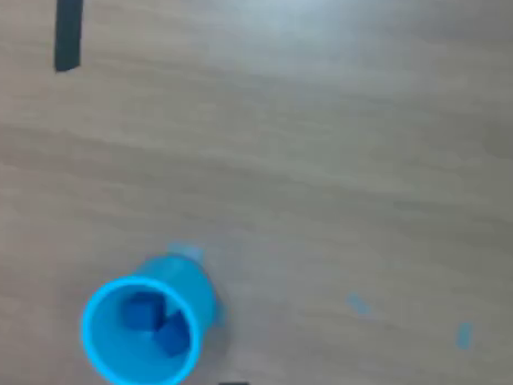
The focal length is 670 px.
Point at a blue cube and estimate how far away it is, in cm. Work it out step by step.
Position in the image: (143, 310)
Opposite edges: (122, 311), (165, 311)
Size in pixels = 165 - 122 = 43 px
Physical size ~ 3.7 cm
Depth = focal length * physical size / size in pixels = 670 * 3.7 / 43 = 57.7 cm
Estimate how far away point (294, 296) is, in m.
0.598
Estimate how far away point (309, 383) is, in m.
0.614
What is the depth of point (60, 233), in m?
0.620
